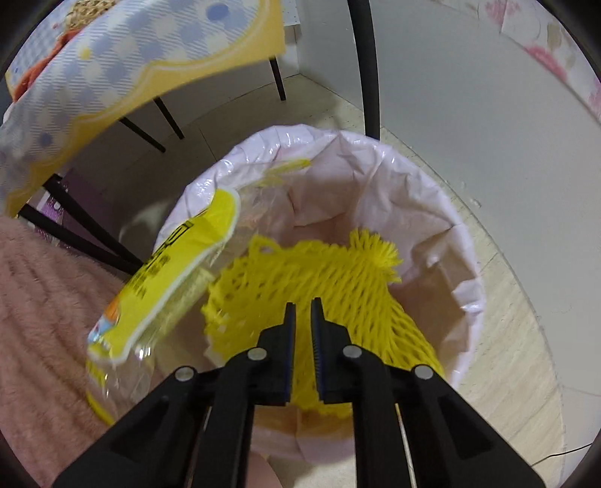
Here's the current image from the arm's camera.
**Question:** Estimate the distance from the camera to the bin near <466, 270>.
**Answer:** The depth is 14.6 centimetres.

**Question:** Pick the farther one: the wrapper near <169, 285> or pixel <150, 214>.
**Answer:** Looks like pixel <150, 214>.

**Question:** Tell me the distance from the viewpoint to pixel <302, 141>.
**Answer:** It's 19.4 centimetres away.

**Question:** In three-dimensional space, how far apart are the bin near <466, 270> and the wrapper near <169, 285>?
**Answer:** Estimated: 19.4 centimetres.

